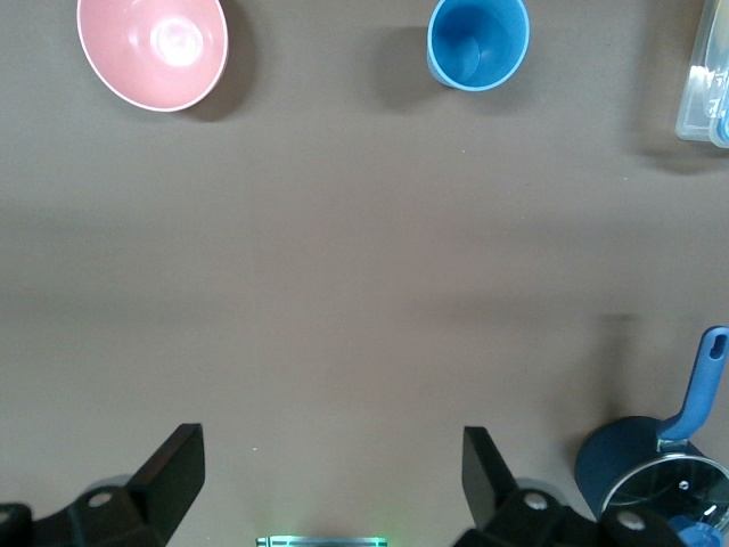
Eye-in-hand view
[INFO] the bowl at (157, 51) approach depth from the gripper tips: 31.1 cm
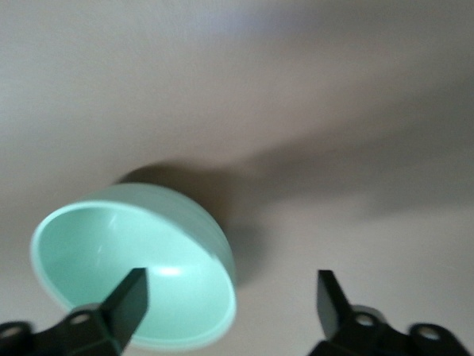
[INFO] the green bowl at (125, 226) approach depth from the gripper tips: 7.1 cm
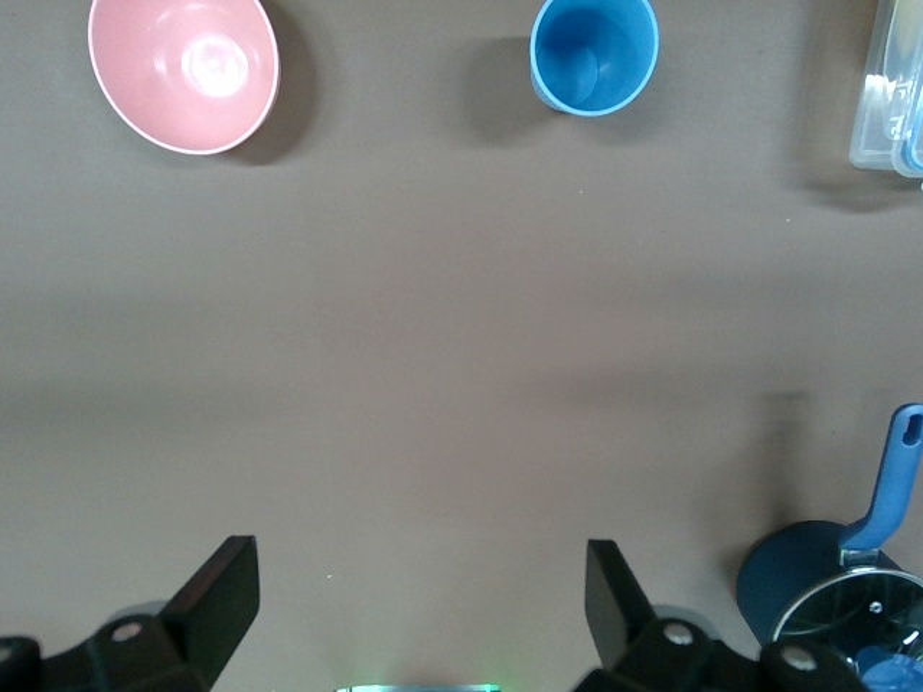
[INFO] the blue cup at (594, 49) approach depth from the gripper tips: 31.1 cm
